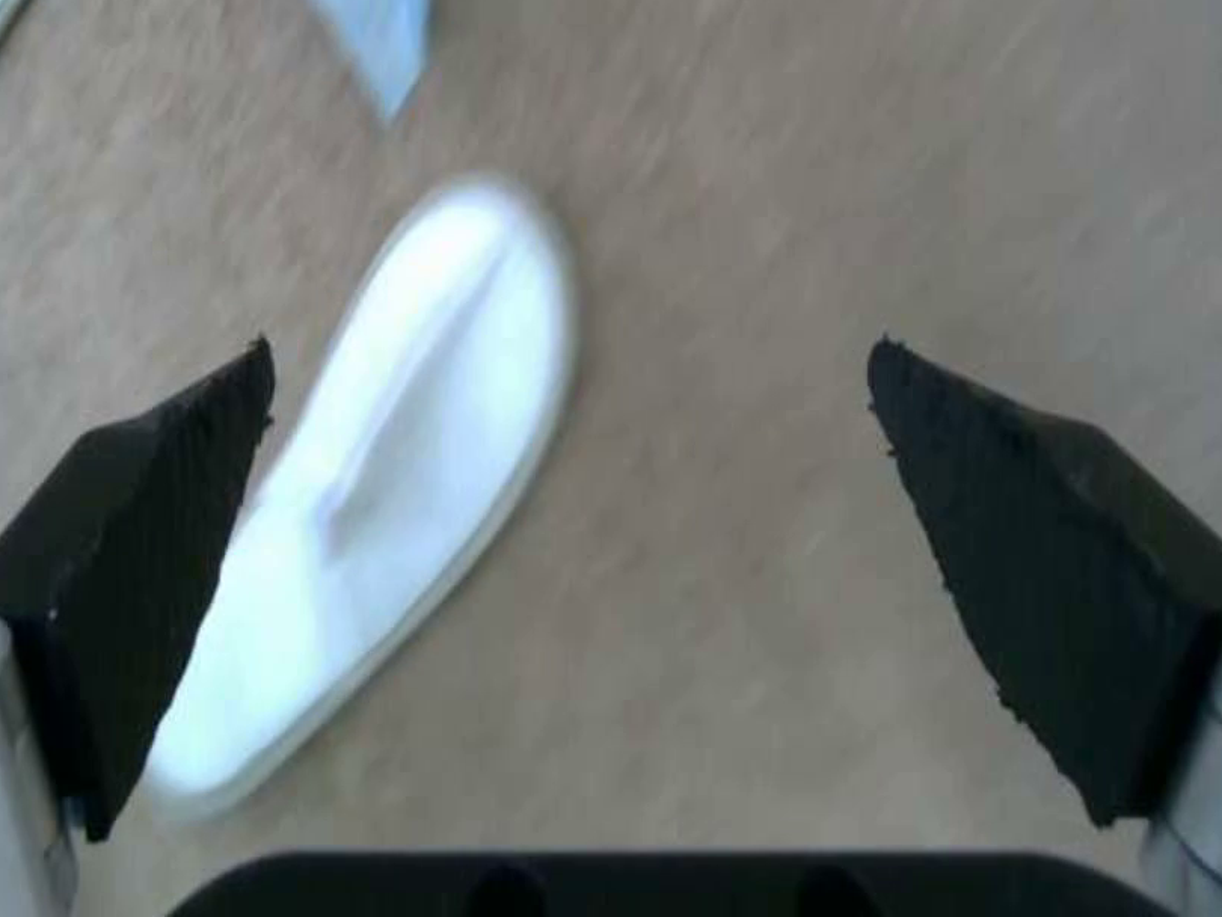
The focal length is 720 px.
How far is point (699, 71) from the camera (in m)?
0.298
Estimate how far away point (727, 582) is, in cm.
27.2
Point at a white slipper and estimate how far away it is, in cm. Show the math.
Position in the image: (421, 436)
Opposite edges: (277, 463), (471, 565)
Size in the image = √((471 − 277)² + (565 − 463)²) = 219 px
Real size ≈ 9.8 cm
Depth = focal length × real size / size in the image = 720 × 9.8 / 219 = 32.2 cm
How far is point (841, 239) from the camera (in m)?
0.271
